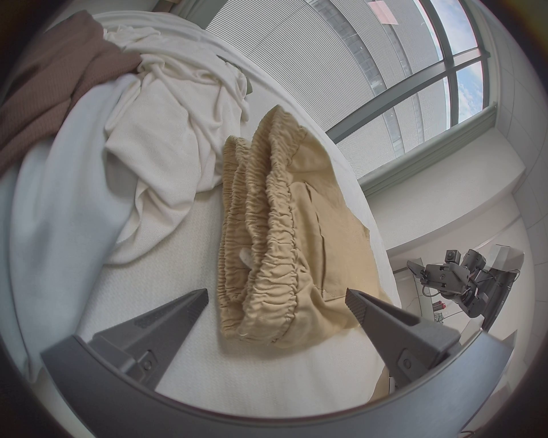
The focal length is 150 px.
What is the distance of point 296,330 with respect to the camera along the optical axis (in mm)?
74

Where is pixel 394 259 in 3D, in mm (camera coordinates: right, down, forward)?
(1885, 630, 1854)

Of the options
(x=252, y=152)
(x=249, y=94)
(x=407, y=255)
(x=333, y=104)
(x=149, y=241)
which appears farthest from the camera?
(x=407, y=255)

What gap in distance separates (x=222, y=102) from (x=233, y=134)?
3.2 cm

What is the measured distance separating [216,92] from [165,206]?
115mm

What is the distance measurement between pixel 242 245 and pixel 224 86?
156mm

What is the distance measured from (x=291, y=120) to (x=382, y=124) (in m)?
1.614

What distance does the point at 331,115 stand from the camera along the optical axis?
3.641ft

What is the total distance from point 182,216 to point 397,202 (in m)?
2.249

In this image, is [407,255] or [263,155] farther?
[407,255]

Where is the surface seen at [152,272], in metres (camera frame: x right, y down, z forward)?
(-0.067, 0.029, 0.065)

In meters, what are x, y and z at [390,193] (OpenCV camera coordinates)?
(1.579, -0.342, 1.638)

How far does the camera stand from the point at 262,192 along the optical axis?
8.6 cm

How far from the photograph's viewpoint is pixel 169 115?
7.0cm

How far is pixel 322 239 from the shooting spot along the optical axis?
0.410 ft

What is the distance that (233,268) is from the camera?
82mm

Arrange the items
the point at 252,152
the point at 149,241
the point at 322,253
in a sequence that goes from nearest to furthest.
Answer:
the point at 149,241 < the point at 252,152 < the point at 322,253

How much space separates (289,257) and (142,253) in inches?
3.21

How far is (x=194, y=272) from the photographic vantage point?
0.082m

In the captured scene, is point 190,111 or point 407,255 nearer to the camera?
point 190,111

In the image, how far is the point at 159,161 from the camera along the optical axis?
0.064 m

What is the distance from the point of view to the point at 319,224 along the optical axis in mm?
131

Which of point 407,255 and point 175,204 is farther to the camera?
point 407,255
